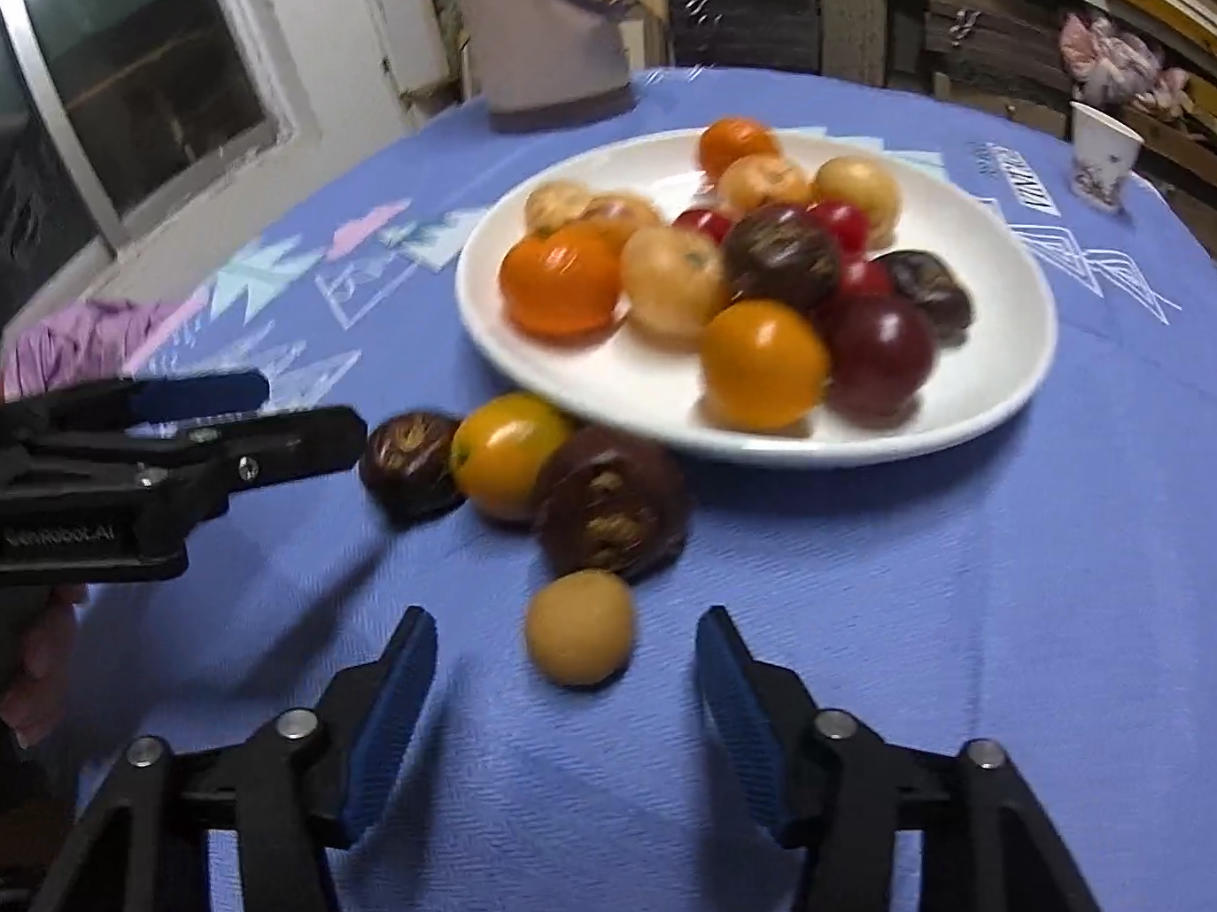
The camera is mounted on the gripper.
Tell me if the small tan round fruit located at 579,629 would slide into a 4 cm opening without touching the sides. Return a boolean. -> True
